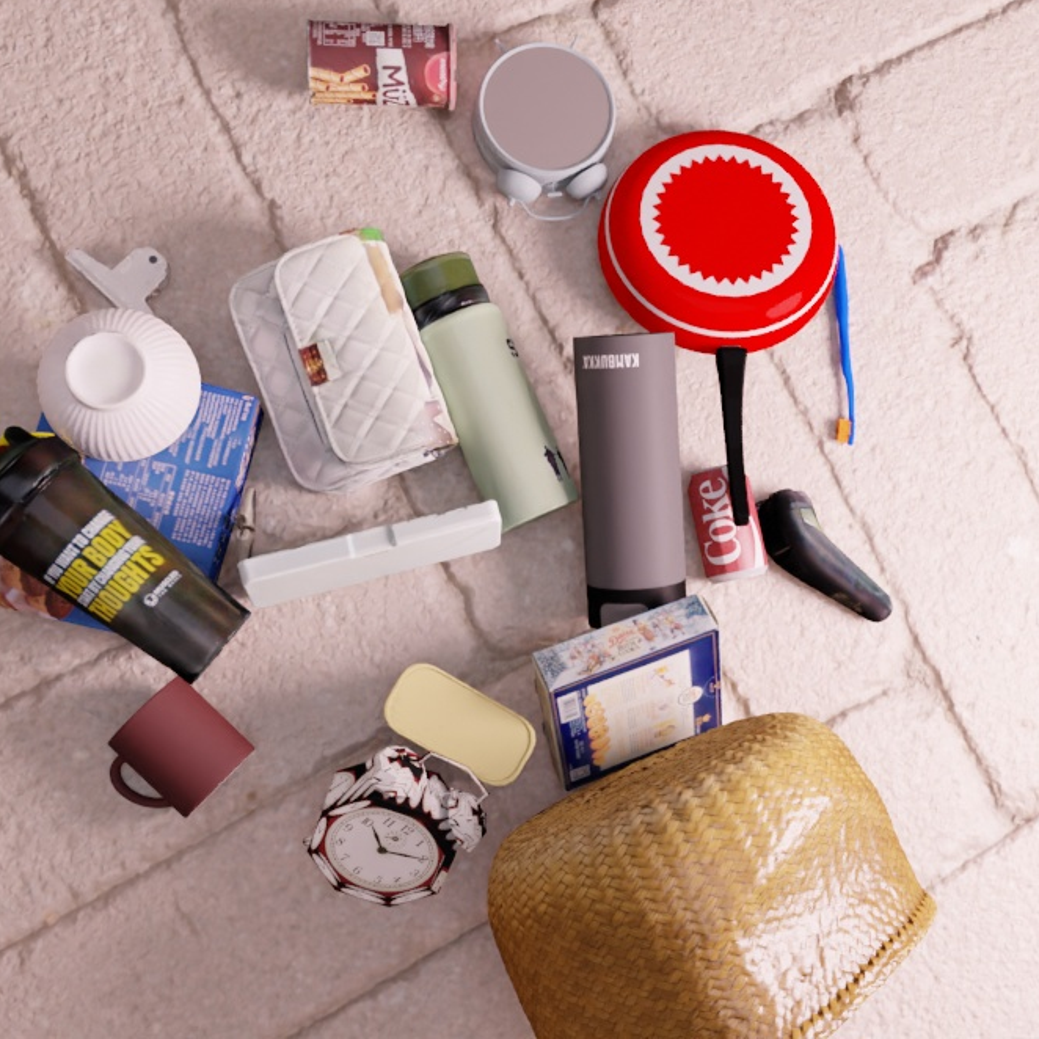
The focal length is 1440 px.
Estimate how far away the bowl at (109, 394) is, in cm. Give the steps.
Edges: (36, 385), (202, 385)
Physical span ≈ 12.3 cm
Apparent span = 202 − 36 = 166 px
Distance from the camera = focal length × physical span / apparent span = 1440 × 12.3 / 166 = 106.7 cm
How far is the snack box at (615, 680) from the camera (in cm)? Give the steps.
Edges: (545, 724), (719, 656)
Physical span ≈ 14.9 cm
Apparent span = √((719 − 545)² + (724 − 656)²) = 187 px
Distance from the camera = focal length × physical span / apparent span = 1440 × 14.9 / 187 = 114.7 cm
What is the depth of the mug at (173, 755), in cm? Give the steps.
Edges: (215, 708), (125, 799)
Physical span ≈ 9.9 cm
Apparent span = √((215 − 125)² + (799 − 708)²) = 128 px
Distance from the camera = focal length × physical span / apparent span = 1440 × 9.9 / 128 = 111.4 cm
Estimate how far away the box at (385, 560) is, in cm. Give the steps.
Edges: (243, 585), (501, 524)
Physical span ≈ 20.7 cm
Apparent span = √((501 − 243)² + (585 − 524)²) = 265 px
Distance from the camera = focal length × physical span / apparent span = 1440 × 20.7 / 265 = 112.5 cm
